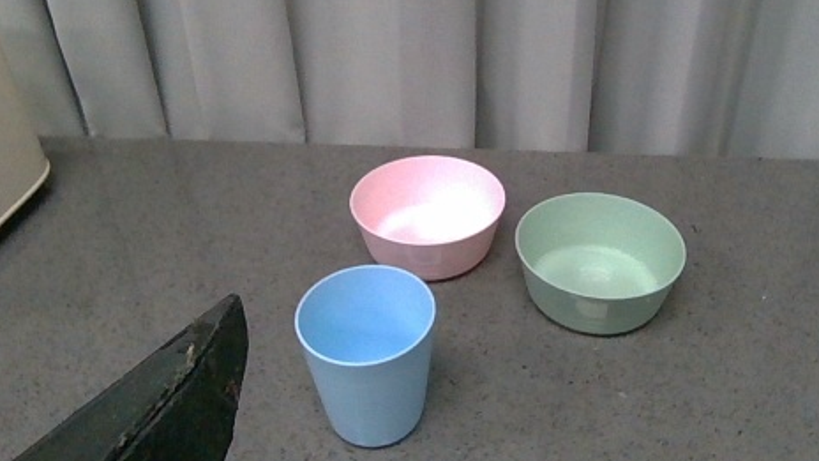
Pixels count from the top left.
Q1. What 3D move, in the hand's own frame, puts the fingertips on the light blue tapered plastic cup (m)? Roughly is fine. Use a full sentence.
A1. The hand-frame displacement from the fingertips to the light blue tapered plastic cup is 0.07 meters left, 0.23 meters down and 0.25 meters forward.

